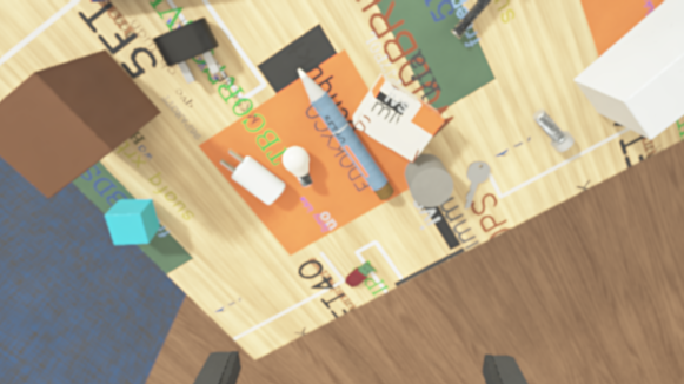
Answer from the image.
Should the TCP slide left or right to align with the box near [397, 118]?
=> right
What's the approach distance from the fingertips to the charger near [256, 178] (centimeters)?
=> 27.1 cm
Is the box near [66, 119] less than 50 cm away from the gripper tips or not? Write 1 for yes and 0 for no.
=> 1
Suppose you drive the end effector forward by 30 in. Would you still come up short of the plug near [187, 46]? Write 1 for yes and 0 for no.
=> 0
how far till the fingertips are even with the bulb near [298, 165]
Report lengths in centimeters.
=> 26.8 cm
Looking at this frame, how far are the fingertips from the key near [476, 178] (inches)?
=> 12.8 in
